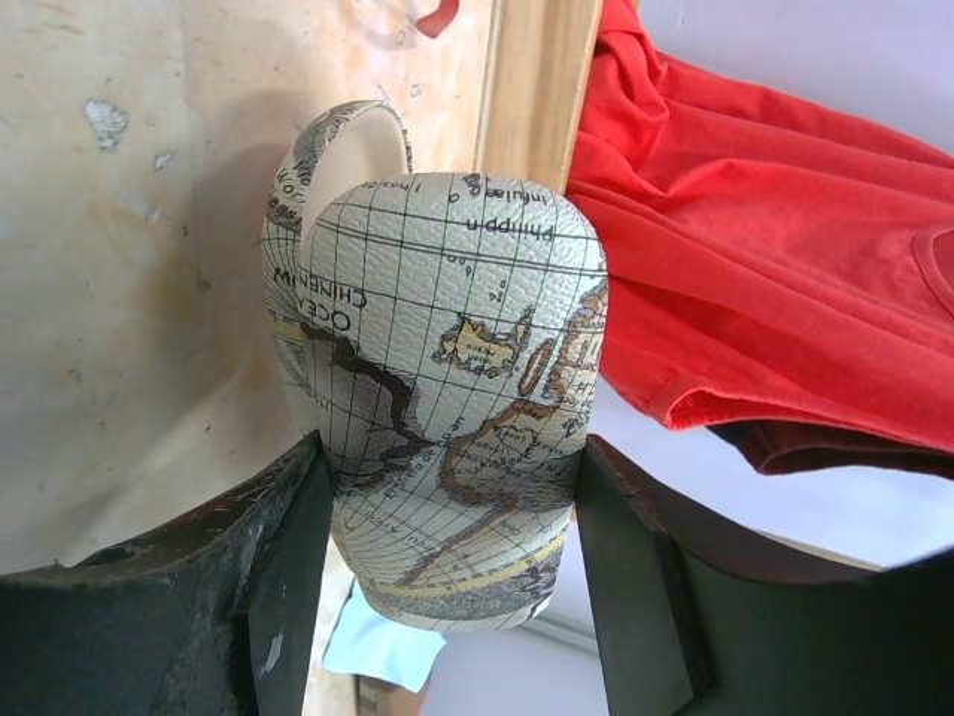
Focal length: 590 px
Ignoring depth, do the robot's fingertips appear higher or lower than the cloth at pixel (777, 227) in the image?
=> lower
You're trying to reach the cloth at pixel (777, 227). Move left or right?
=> right
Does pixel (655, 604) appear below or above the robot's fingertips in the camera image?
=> below
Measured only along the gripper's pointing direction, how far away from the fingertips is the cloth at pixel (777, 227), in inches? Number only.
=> 9.8
